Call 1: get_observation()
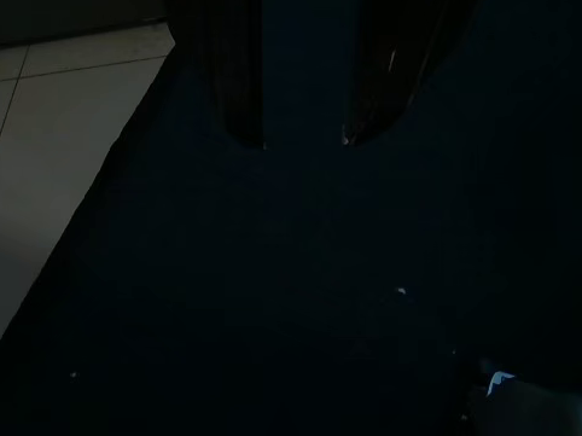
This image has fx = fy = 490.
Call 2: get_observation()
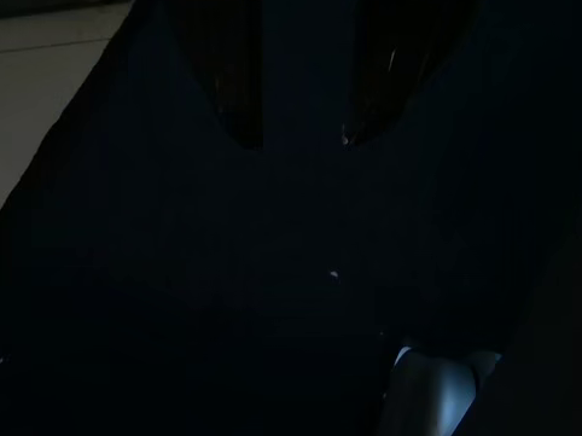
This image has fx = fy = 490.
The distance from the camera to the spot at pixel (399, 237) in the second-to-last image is 0.37 meters.
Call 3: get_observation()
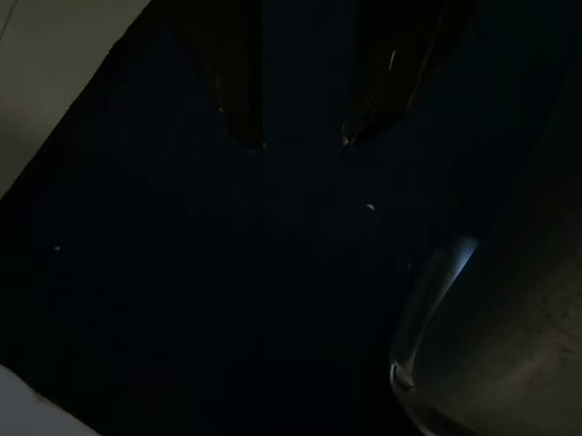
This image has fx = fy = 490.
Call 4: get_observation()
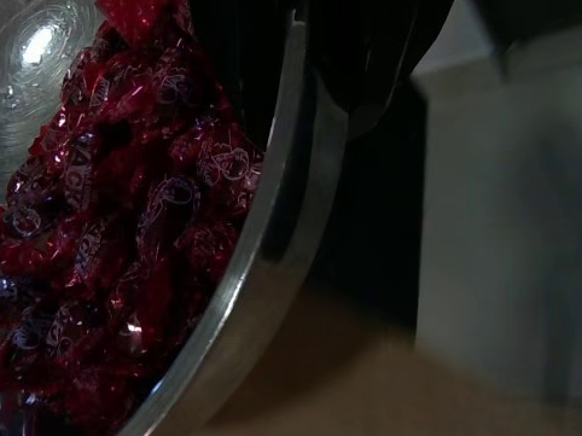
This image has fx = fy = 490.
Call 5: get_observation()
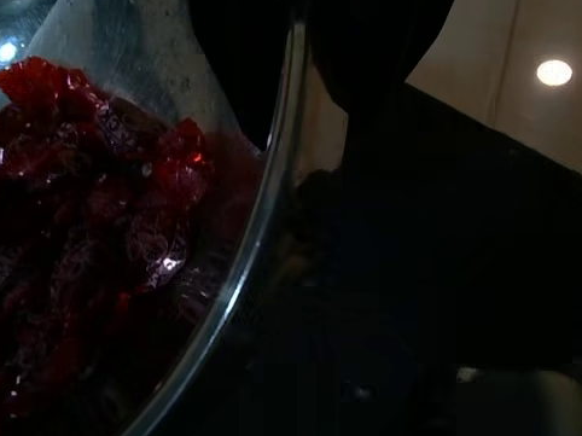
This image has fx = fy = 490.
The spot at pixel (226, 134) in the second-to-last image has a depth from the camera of 0.13 meters.
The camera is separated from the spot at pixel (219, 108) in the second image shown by 0.08 meters.
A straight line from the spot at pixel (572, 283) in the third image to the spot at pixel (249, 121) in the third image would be 0.06 meters long.
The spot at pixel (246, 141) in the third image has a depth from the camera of 0.09 meters.
